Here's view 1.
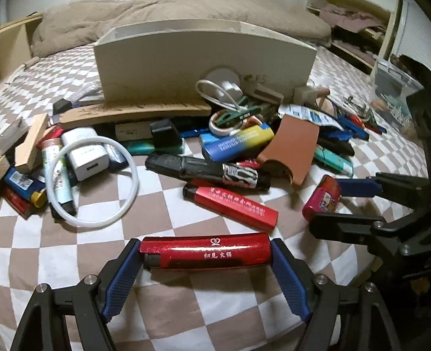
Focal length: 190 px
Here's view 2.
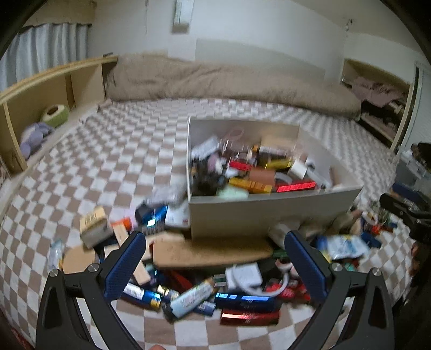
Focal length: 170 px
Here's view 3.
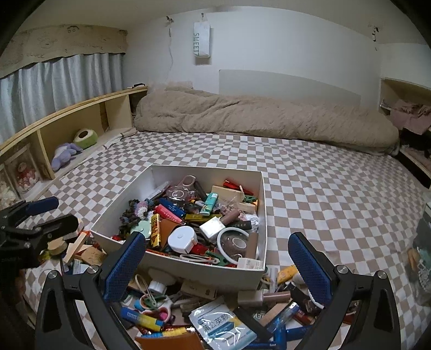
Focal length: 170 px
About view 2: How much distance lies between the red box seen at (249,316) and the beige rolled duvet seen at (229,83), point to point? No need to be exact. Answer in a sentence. I'd say 1035 mm.
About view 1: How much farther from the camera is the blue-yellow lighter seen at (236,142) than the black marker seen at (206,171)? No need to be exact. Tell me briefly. 24 mm farther.
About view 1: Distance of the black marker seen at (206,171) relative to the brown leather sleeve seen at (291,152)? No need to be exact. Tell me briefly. Around 83 mm, point to point.
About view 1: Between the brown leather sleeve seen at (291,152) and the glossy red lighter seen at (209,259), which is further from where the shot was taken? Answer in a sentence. It would be the brown leather sleeve.
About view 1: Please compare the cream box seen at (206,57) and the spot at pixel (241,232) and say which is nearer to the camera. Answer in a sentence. The spot at pixel (241,232) is in front.
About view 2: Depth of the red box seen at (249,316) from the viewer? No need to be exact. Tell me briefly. Estimated at 155 mm.
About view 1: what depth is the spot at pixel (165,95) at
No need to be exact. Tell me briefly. About 202 mm from the camera.
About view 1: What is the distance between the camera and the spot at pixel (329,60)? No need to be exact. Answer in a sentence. Its depth is about 766 mm.
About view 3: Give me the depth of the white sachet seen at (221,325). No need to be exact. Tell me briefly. Roughly 172 mm.
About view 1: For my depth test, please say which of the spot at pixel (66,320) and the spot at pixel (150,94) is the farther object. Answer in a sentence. The spot at pixel (150,94) is further.
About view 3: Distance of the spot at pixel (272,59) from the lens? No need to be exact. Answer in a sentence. Its depth is about 943 mm.
